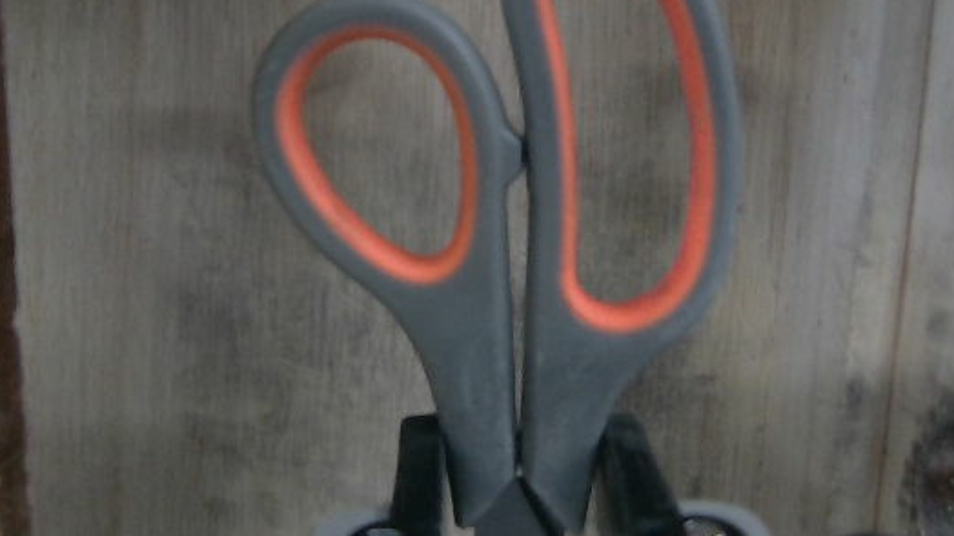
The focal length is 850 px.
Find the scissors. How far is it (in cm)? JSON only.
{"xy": [519, 494], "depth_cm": 14.6}
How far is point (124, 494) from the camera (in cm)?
21.0
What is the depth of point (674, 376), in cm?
20.6
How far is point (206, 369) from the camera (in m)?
0.206
